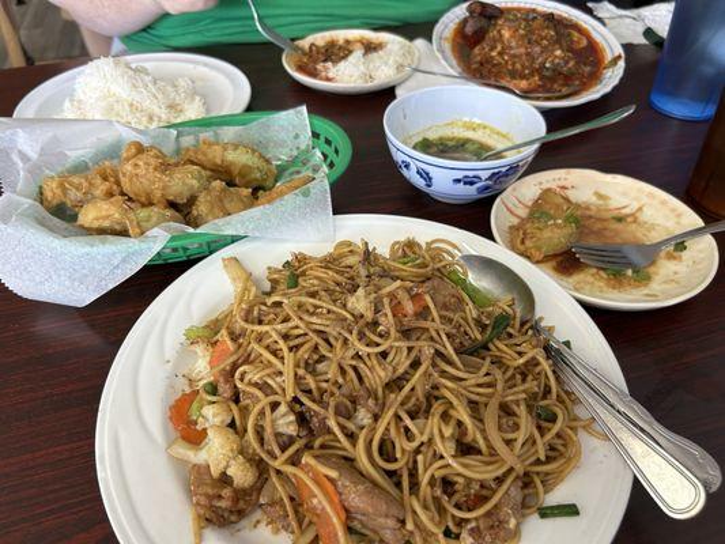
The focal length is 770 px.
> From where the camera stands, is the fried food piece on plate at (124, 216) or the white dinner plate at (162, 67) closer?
The fried food piece on plate, it seems.
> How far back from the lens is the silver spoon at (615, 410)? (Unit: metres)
0.453 metres or so.
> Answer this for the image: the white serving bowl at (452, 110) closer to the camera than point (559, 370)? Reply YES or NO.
NO
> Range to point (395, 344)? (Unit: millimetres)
Roughly 492 millimetres.
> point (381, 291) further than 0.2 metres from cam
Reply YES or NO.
YES
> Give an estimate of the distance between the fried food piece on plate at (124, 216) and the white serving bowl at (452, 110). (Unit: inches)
Estimated: 11.4 inches.
